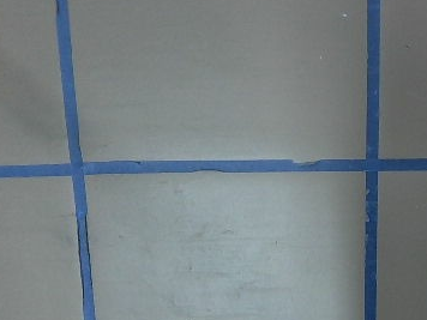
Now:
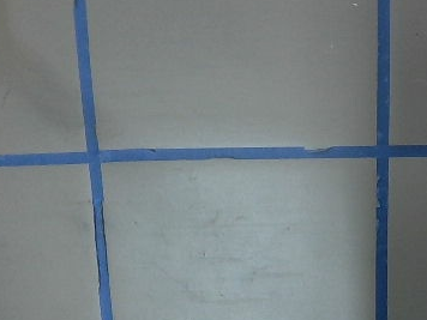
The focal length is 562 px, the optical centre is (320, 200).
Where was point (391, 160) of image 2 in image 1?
[381, 173]
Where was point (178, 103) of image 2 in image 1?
[163, 115]
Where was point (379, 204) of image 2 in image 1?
[369, 218]
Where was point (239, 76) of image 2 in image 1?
[226, 87]
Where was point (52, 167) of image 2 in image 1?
[34, 179]
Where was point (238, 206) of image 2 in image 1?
[225, 220]
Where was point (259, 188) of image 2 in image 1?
[247, 202]
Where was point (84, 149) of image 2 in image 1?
[67, 161]
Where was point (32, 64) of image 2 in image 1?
[14, 73]
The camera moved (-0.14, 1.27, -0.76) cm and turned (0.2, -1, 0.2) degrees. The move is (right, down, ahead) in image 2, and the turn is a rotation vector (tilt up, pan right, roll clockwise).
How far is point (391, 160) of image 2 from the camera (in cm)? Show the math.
In image 1: (381, 173)
Lens distortion: small
Corrected for the turn = (381, 173) rotated by (-0.2, 1, -0.2) degrees = (391, 175)
Shift in y = 175 - 160 = 15 px
Pixels from centre = 175 - 200 = -25 px
Depth = (focal length × move down - pixels from centre × move ahead) / shift = (562 × 1.27 - (-25) × (-0.76)) / 15 = (713.74 - 19) / 15 = 694.74 / 15 = 46.3 cm
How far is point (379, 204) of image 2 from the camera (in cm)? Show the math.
In image 1: (369, 218)
Lens distortion: small
Corrected for the turn = (369, 218) rotated by (-0.2, 1, -0.2) degrees = (379, 220)
Shift in y = 220 - 204 = 16 px
Pixels from centre = 220 - 200 = 20 px
Depth = (focal length × move down - pixels from centre × move ahead) / shift = (562 × 1.27 - 20 × (-0.76)) / 16 = (713.74 - (-15.2)) / 16 = 728.94 / 16 = 45.6 cm
